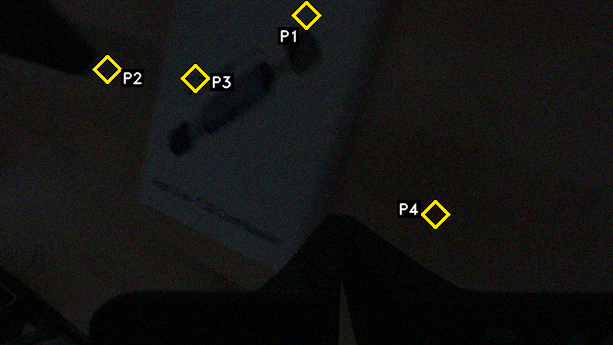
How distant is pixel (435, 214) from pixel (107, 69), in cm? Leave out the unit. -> 17.9
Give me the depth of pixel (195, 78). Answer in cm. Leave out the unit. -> 13.0
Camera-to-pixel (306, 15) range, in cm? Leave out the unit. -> 11.0
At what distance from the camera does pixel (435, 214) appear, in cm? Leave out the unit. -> 11.4
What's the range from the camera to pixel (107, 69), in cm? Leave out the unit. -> 16.7
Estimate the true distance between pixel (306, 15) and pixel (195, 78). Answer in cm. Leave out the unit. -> 5.3
